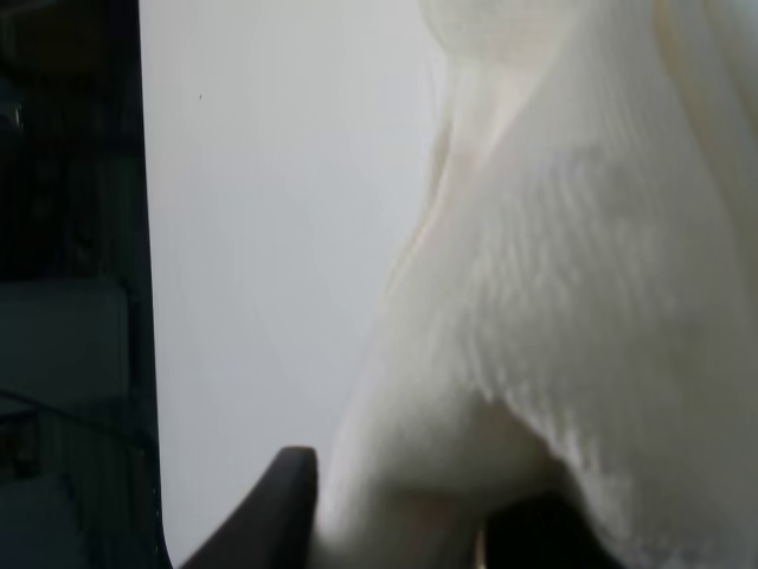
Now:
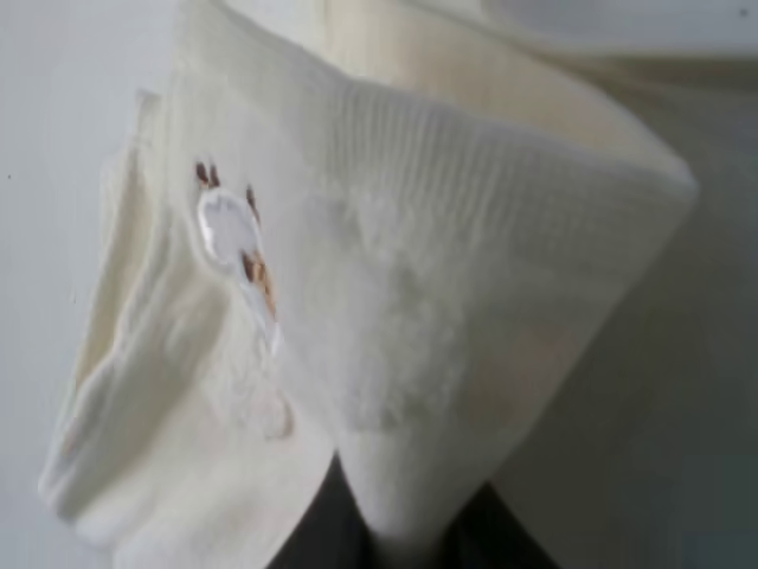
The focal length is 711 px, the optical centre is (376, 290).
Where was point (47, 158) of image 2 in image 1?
[227, 80]
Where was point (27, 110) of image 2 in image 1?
[206, 37]
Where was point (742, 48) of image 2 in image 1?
out of view
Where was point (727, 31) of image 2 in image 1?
out of view
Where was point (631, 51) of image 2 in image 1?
out of view
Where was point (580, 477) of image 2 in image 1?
on the gripper
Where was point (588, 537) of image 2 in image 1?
on the gripper
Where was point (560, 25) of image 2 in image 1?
out of view
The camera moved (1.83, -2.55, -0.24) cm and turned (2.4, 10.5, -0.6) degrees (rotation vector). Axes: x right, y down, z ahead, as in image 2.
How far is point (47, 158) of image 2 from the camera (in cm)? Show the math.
Same point in image 1: (227, 80)
Lens distortion: small
With the camera's turn undone = (227, 80) rotated by (-2.4, -10.5, 0.6) degrees = (89, 99)
Parallax in y = 99 - 158 = -59 px
Pixels from centre = 99 - 290 = -191 px
Depth = (focal length * move down - pixels from centre * move ahead) / parallax = (711 * (-2.55) - (-191) * (-0.24)) / (-59) = (-1813.05 - 45.84) / (-59) = -1858.89 / (-59) = 31.5 cm
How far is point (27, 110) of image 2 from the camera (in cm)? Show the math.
Same point in image 1: (206, 37)
Lens distortion: small
With the camera's turn undone = (206, 37) rotated by (-2.4, -10.5, 0.6) degrees = (67, 53)
Parallax in y = 53 - 110 = -57 px
Pixels from centre = 53 - 290 = -237 px
Depth = (focal length * move down - pixels from centre * move ahead) / parallax = (711 * (-2.55) - (-237) * (-0.24)) / (-57) = (-1813.05 - 56.88) / (-57) = -1869.93 / (-57) = 32.8 cm
